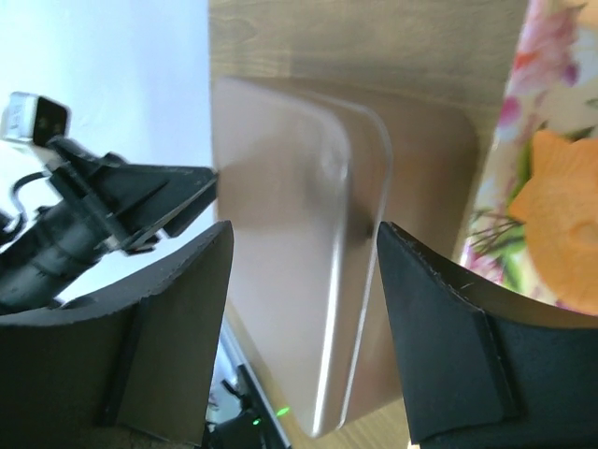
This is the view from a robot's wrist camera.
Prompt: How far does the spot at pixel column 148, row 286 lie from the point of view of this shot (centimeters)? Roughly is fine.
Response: Maybe 8 centimeters.

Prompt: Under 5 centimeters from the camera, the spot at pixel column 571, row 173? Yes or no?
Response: no

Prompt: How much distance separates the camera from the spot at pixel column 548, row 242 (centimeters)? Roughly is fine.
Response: It's about 12 centimeters away.

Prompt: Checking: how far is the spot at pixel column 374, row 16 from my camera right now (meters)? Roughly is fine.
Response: Roughly 0.20 meters from the viewpoint.

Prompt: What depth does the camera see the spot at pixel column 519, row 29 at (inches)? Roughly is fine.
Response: Somewhere near 5 inches.

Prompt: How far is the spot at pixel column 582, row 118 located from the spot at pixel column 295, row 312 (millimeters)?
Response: It comes to 150 millimeters.

